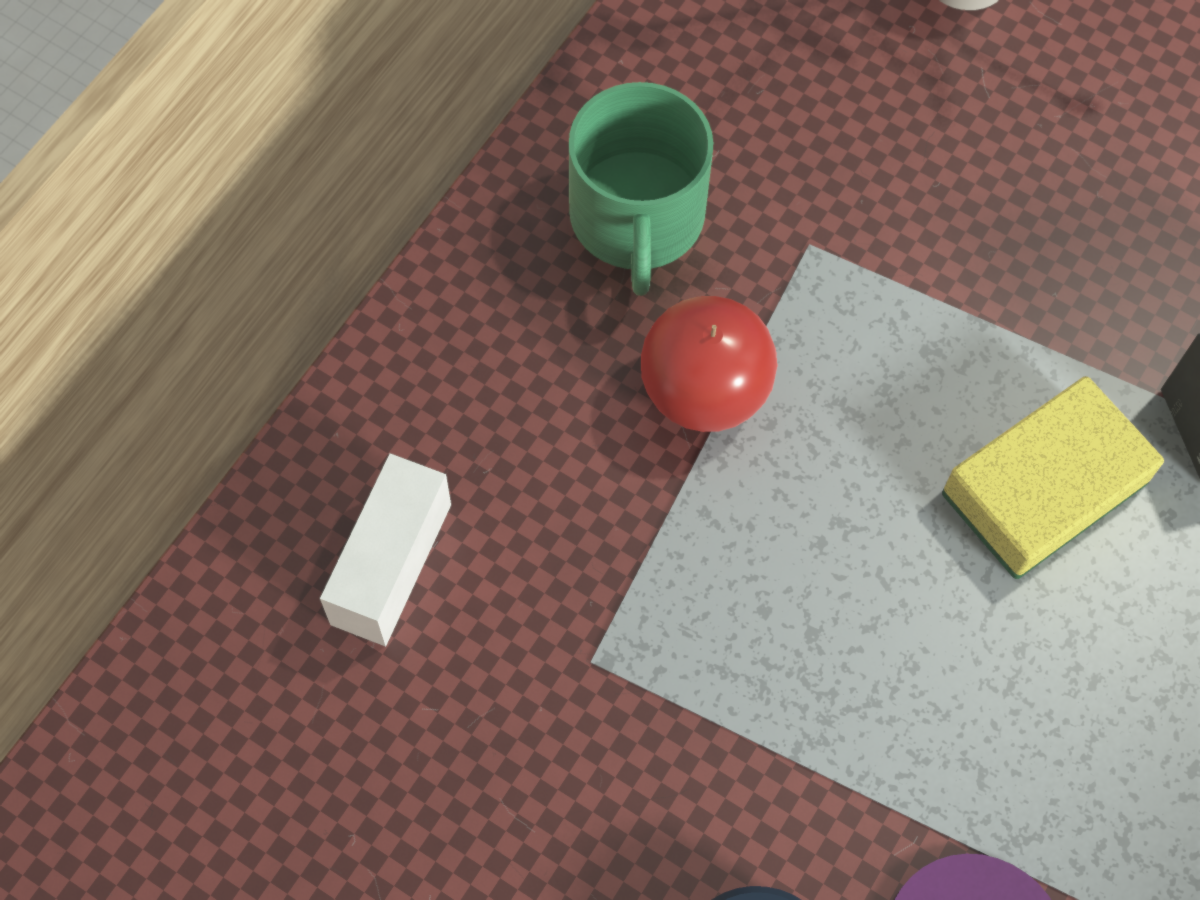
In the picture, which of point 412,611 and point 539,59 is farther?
point 539,59

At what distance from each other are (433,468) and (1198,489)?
17.47 inches

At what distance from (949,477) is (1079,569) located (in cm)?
9.2

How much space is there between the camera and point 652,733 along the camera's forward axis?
1014 millimetres

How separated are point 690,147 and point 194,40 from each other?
30.1 cm

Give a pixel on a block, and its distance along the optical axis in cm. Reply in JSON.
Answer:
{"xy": [386, 550], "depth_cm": 100.6}

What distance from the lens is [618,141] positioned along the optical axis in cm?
114.2

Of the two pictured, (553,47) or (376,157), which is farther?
(553,47)

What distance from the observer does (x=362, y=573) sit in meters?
1.001

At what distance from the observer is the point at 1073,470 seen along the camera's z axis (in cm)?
103.9

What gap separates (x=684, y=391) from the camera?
1.031 metres

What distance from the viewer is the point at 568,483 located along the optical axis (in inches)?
42.22

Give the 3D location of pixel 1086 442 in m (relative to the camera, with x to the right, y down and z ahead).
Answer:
(0.275, -0.004, 1.046)

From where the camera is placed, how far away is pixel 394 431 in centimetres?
108.4

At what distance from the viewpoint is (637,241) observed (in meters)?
1.061

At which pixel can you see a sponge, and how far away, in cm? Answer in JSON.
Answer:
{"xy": [1051, 476], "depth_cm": 103.7}

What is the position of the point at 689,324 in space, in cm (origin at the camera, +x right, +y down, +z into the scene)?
(5.0, -7.0, 103.4)

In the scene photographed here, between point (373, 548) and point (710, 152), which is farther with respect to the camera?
point (710, 152)

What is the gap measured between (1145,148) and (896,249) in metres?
0.178
